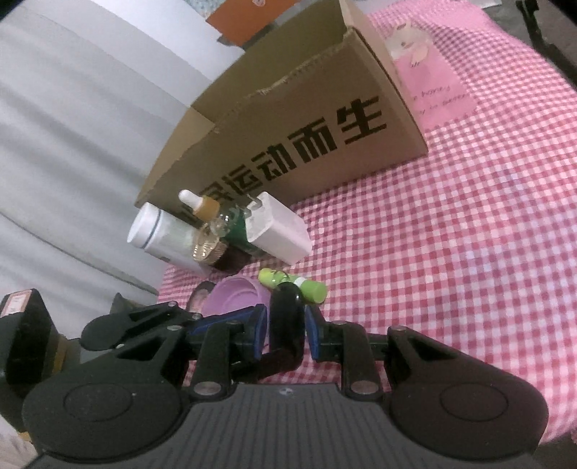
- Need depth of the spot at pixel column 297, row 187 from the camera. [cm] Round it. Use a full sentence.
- The range from the camera to the spot at pixel column 297, row 187 is 23 cm.
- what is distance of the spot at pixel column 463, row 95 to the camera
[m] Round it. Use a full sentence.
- The spot at pixel column 463, row 95 lies at roughly 0.17 m from the camera.
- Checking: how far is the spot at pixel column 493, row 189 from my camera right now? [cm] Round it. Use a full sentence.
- The spot at pixel column 493, row 189 lies at roughly 13 cm from the camera.
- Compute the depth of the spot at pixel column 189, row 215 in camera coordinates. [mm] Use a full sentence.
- The range from the camera to the spot at pixel column 189, row 215 is 298 mm.
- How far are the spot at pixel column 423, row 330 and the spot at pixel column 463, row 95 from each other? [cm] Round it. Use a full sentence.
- The real-world distance between the spot at pixel column 423, row 330 and the spot at pixel column 463, row 95 is approximately 19 cm.
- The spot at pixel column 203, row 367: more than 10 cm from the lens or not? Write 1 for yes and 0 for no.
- 0
